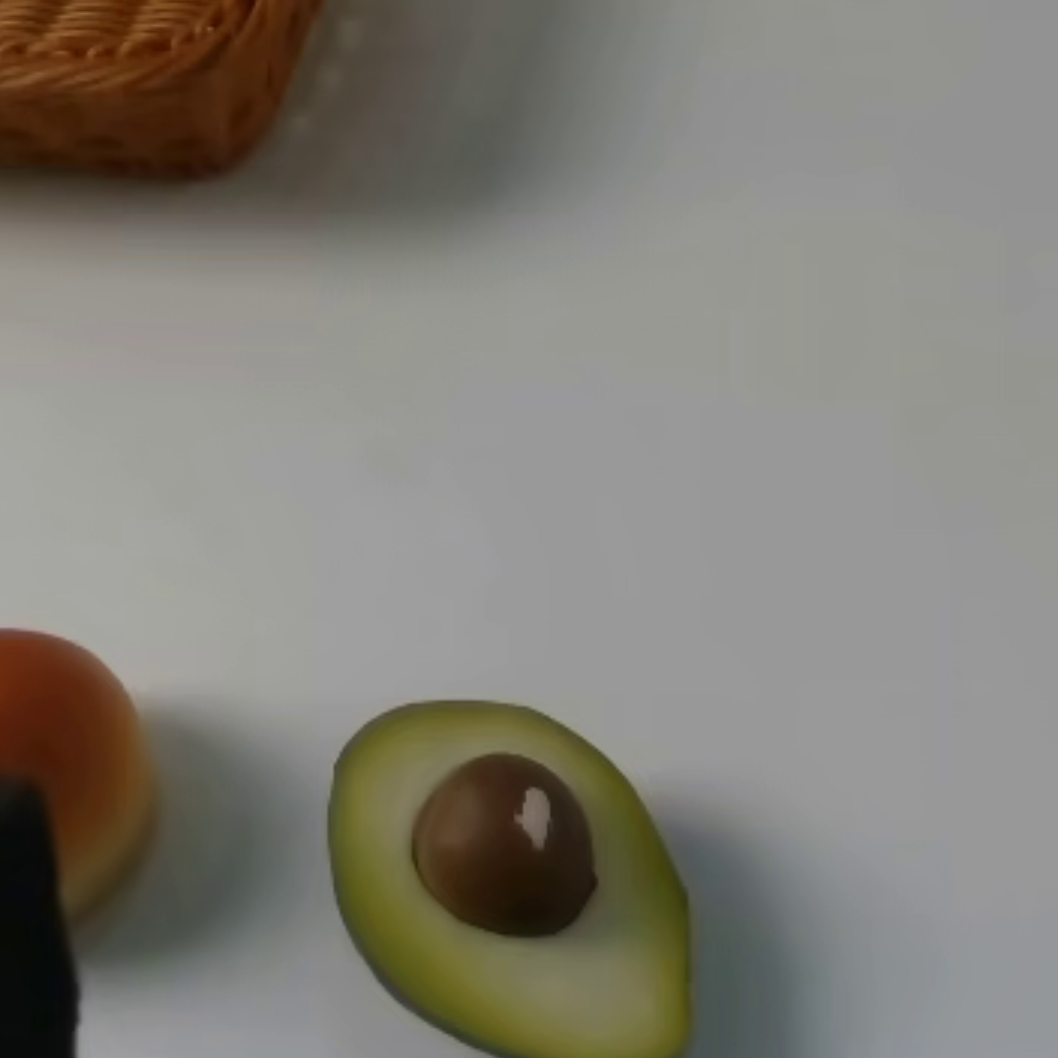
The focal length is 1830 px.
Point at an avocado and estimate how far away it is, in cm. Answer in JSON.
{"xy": [509, 897], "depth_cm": 35.3}
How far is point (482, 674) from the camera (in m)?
0.44
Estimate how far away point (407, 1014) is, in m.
0.38
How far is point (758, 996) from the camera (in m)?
0.39
